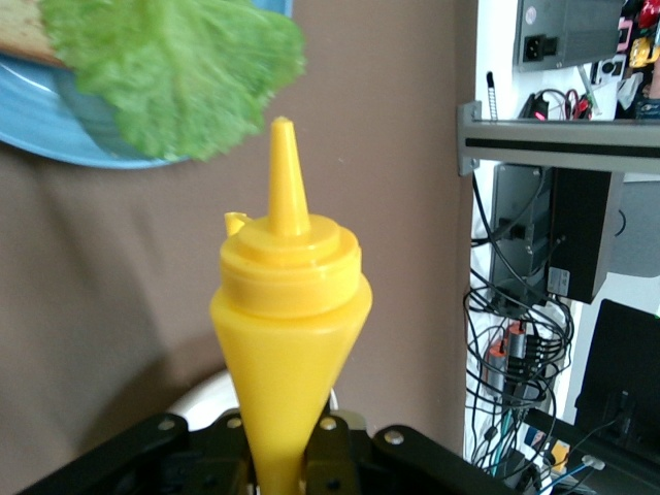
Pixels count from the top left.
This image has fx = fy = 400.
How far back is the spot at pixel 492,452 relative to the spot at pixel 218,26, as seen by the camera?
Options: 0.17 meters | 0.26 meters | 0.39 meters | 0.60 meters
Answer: 0.60 meters
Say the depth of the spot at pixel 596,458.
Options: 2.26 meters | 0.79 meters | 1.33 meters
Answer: 0.79 meters
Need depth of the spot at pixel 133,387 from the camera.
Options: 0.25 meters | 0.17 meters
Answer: 0.25 meters
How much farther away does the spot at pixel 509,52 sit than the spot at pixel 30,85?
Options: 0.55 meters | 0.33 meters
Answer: 0.33 meters
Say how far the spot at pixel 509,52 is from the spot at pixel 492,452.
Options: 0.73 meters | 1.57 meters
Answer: 0.73 meters
